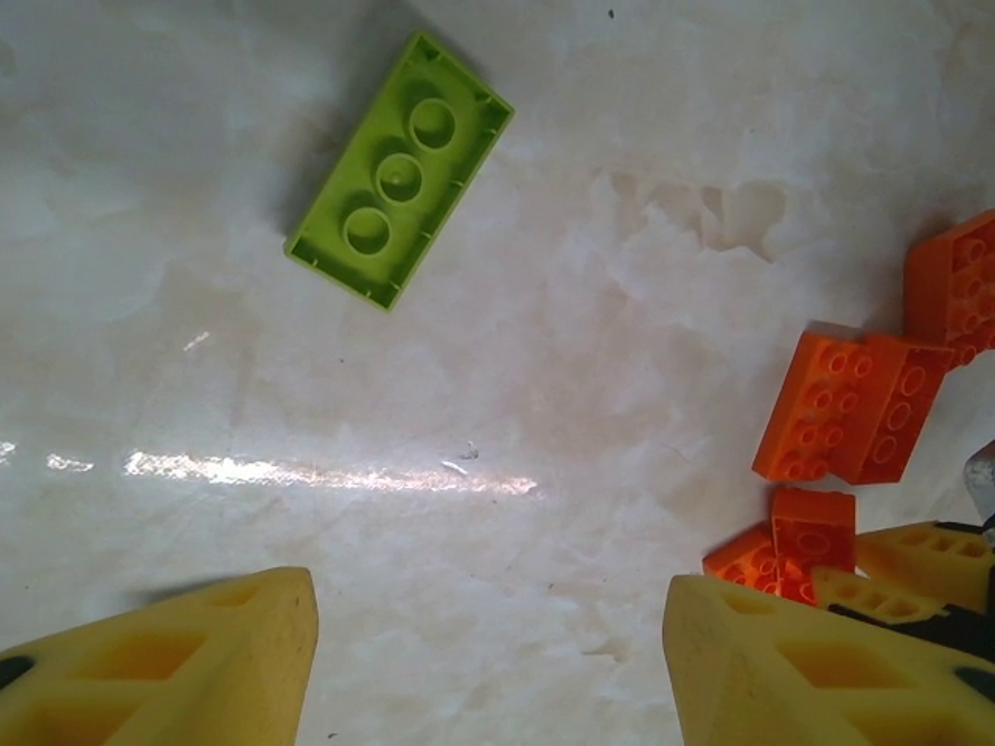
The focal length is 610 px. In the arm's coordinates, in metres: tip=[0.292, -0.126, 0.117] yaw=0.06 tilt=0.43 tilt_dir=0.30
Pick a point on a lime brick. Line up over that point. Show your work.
Lime brick: at (400, 171)
Going straight down, the gripper lands at: (349, 380)
Gap right in the picture ≈ 0.015 m
Gap up in the picture ≈ 0.060 m
Picture right, in the arm's axes = (cos(yaw), sin(yaw)) = (cos(0.06), sin(0.06)) = (0.998, 0.060)
Picture up, in the arm's axes = (-sin(yaw), cos(yaw)) = (-0.060, 0.998)
Move = gap right · picture right + gap up · picture up = 0.015 · (0.998, 0.060) + 0.060 · (-0.060, 0.998) = (0.011, 0.061) m
Goal = tip + move = (0.292, -0.126) + (0.011, 0.061) = (0.303, -0.065) m
Distance to move = √(0.011² + 0.061²) = 0.062 m
Already lined up (within 0.02 m)? 0.062 ≥ 0.02, so no
